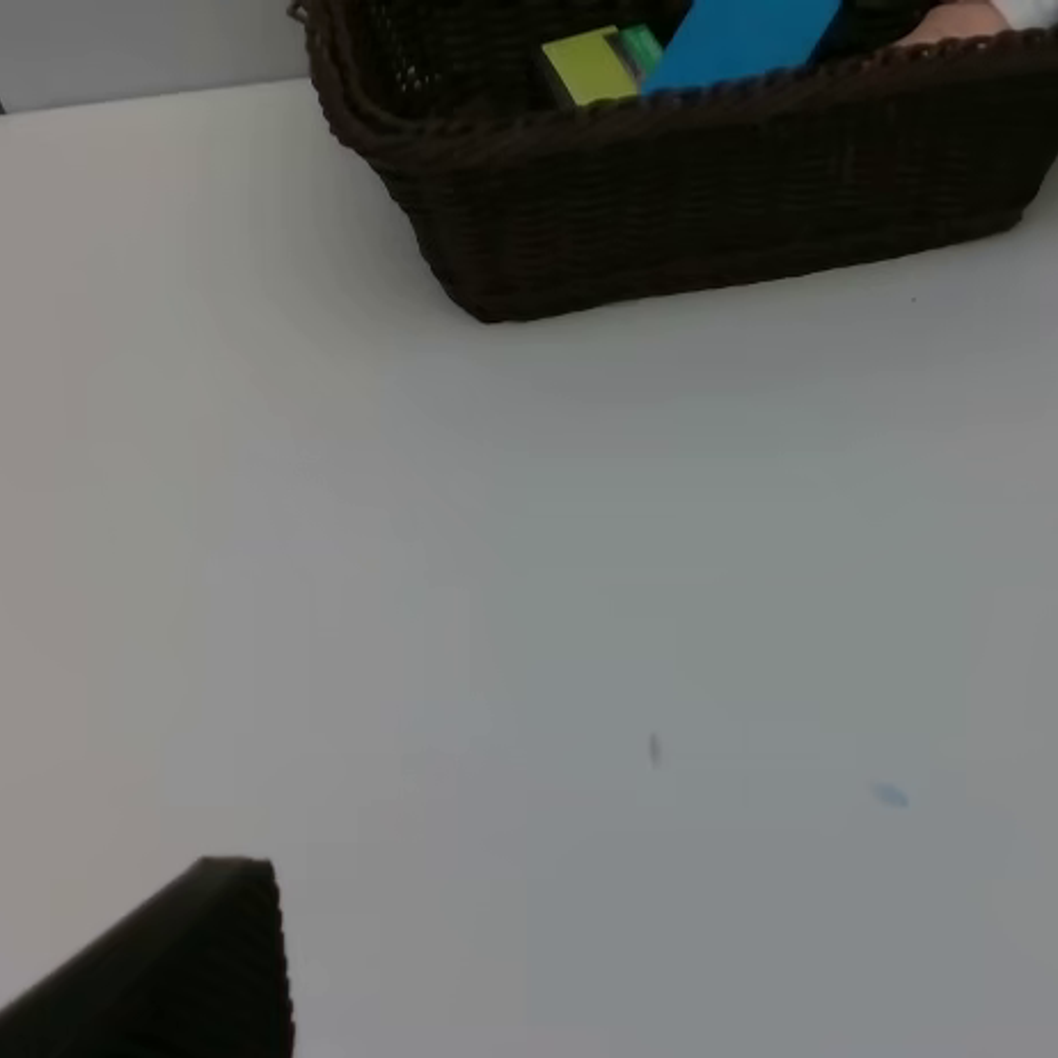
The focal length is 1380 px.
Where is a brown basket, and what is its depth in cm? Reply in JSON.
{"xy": [853, 159], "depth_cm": 49.1}
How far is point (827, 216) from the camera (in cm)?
51.5
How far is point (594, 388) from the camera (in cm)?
50.6
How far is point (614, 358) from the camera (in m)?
0.516
